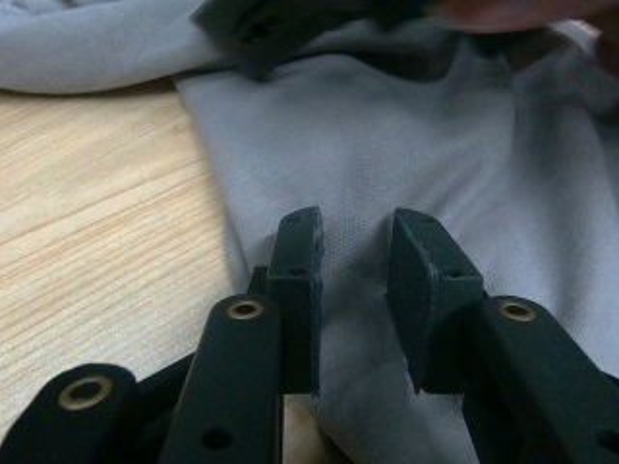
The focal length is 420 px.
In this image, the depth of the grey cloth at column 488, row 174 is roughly 12 centimeters.
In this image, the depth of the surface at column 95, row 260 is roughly 12 centimeters.
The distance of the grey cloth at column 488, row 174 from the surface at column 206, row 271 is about 8 centimeters.
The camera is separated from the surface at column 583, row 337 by 9 centimeters.
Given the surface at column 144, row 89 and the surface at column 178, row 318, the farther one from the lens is the surface at column 144, row 89.
